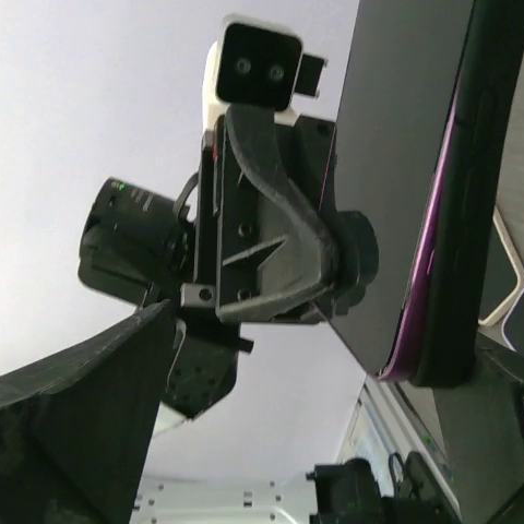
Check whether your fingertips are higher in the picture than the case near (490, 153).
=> no
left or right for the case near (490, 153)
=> right
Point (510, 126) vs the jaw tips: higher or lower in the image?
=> higher
